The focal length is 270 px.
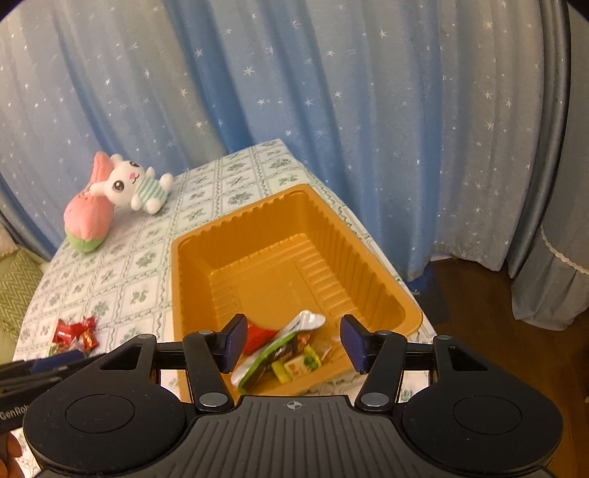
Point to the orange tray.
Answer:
(295,272)

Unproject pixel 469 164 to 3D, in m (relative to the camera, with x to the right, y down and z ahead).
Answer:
(0.672, -0.343, 0.857)

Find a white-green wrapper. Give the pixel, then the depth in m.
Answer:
[282, 339], 0.265 m

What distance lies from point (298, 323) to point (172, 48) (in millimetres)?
721

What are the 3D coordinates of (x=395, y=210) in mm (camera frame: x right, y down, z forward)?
(368, -159, 937)

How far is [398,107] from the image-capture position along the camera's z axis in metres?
0.67

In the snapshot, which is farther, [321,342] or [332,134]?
[332,134]

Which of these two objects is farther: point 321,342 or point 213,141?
point 213,141

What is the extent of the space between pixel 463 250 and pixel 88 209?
1.43m

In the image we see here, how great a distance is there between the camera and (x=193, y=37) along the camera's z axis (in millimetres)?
564

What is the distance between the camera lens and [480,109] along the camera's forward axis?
2.260 ft

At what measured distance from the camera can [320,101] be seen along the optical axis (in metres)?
0.73

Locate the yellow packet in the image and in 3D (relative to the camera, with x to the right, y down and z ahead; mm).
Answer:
(295, 368), at (2, 110, 250)

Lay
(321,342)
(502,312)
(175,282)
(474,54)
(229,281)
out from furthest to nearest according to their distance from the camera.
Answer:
(502,312), (474,54), (229,281), (175,282), (321,342)

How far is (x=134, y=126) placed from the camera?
0.72 m

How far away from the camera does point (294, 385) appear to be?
0.636 ft

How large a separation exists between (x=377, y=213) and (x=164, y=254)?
0.76 metres

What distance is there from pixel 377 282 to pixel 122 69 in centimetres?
91.9

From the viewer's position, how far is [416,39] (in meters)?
0.52

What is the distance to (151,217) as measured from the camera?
598 mm
